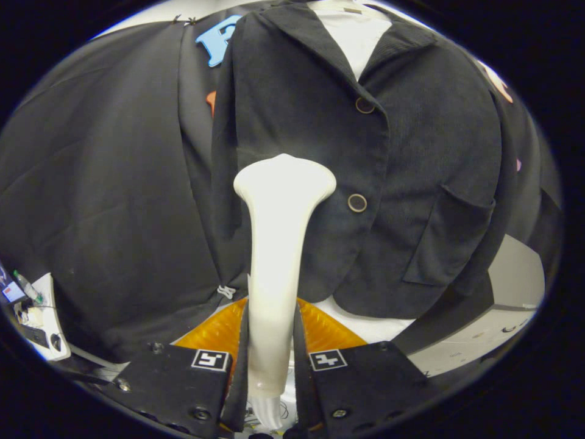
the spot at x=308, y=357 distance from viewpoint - 6 cm
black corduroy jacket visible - true
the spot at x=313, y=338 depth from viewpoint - 9 cm
